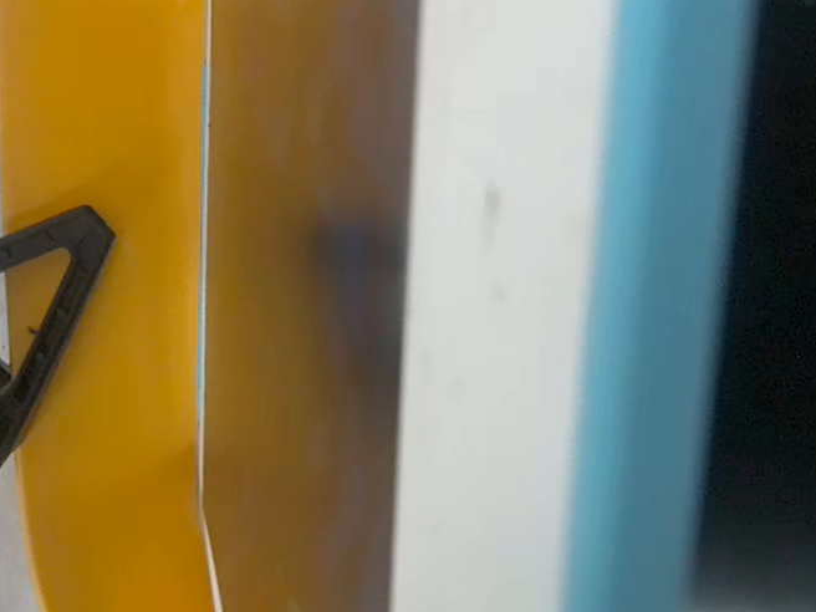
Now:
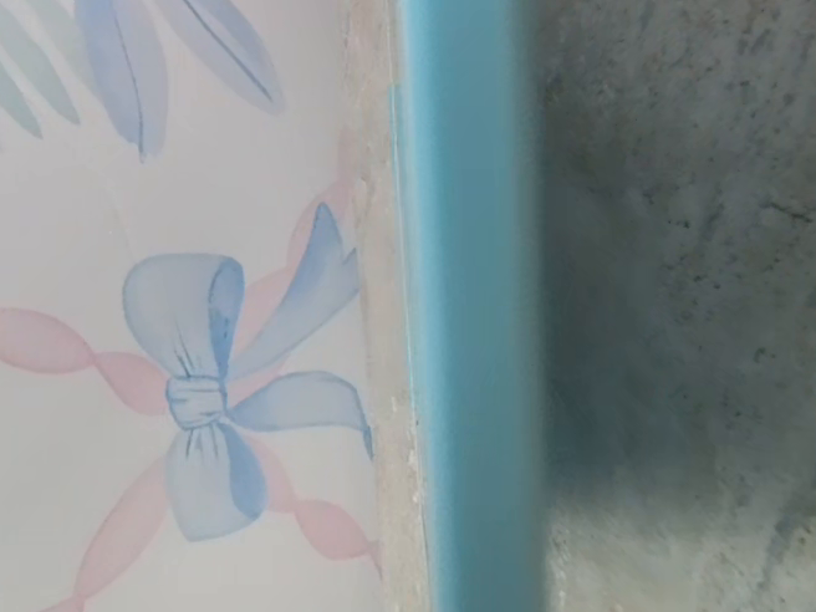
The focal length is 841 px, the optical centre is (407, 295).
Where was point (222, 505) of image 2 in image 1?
out of view
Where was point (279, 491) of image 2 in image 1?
out of view
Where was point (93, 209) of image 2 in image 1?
out of view
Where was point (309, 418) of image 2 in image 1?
out of view
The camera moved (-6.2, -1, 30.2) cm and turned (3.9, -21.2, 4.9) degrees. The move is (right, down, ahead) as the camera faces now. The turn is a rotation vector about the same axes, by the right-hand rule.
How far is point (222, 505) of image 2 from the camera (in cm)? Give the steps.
Match in image 1: out of view, so can't triangulate
Depth ~ 47.5 cm
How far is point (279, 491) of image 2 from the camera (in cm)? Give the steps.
Match in image 1: out of view, so can't triangulate
Depth ~ 48.5 cm
